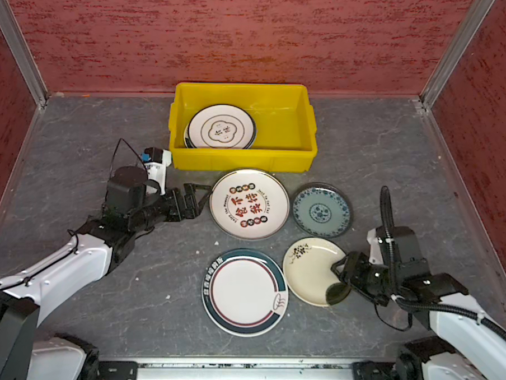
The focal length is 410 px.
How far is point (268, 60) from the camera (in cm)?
118.0
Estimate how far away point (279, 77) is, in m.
1.23
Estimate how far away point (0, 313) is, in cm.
46.7
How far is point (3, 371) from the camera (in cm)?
41.6
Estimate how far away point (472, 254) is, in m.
0.94
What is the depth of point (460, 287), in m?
0.61
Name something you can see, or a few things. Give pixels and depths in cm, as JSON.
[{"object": "white plate quatrefoil outline", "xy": [211, 126], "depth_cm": 112.0}, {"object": "white plate red characters", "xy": [247, 203], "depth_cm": 100.4}, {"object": "yellow plastic bin", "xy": [285, 139], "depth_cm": 113.8}]
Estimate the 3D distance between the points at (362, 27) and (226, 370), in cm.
88.7
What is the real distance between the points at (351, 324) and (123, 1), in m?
0.91
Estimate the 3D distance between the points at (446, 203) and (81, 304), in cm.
90.0
